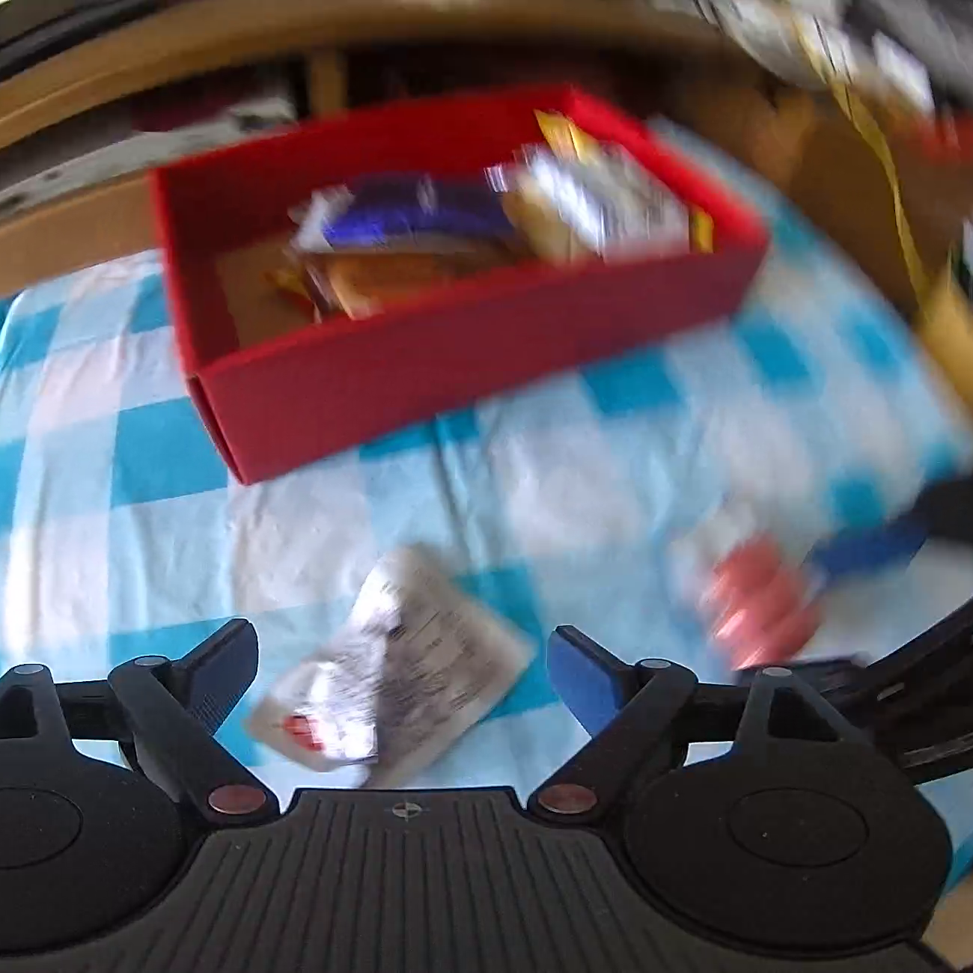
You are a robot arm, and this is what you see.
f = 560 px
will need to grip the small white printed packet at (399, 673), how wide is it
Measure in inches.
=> Best guess: 2.2 inches.
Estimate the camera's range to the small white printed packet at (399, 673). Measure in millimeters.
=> It's 178 millimeters away.
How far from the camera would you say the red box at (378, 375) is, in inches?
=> 7.8 inches, roughly.
